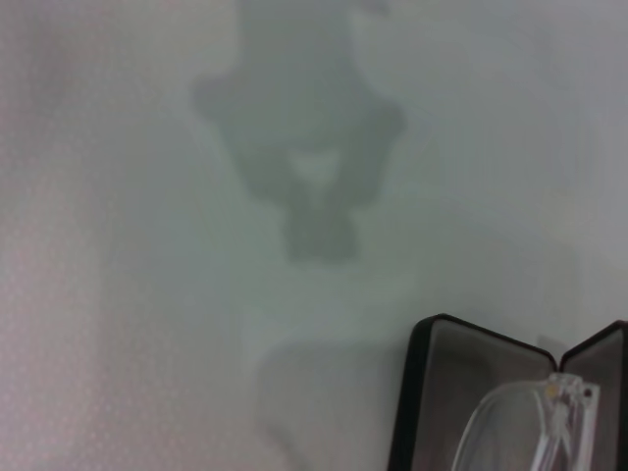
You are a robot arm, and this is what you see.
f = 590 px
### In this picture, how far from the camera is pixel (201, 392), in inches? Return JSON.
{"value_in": 9.0}

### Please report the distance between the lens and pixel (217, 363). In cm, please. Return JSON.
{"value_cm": 23.4}

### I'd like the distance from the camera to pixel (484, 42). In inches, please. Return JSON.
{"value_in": 13.5}

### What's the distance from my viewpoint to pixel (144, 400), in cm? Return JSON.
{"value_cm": 22.0}

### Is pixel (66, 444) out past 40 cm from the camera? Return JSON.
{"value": false}

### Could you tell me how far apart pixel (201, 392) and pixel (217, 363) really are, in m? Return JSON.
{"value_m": 0.012}

